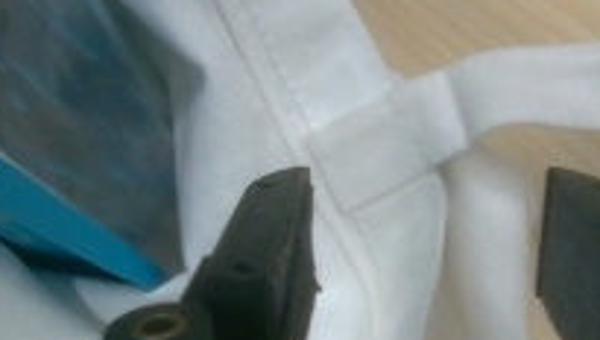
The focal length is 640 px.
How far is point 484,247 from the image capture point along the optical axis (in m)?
0.14

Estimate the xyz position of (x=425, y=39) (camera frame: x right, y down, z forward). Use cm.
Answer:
(4.7, -4.8, 23.3)

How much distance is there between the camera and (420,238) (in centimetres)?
14.7

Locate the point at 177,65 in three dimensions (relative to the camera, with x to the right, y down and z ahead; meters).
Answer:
(-0.030, -0.026, 0.165)

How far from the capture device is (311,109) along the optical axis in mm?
164

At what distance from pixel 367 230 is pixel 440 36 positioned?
0.343 ft

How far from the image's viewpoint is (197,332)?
0.07 m

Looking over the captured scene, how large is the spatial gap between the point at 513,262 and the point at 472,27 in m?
0.12

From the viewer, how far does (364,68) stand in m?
0.16

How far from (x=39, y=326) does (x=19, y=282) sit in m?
0.01

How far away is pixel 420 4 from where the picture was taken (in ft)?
0.79

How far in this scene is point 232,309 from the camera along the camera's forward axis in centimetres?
7.3

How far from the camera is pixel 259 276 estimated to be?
0.07 m

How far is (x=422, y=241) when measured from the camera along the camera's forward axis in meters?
0.15

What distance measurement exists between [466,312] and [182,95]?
0.289 feet

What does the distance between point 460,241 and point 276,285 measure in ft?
0.27

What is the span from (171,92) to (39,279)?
0.06m

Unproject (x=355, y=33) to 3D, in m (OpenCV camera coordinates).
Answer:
(0.015, -0.035, 0.165)
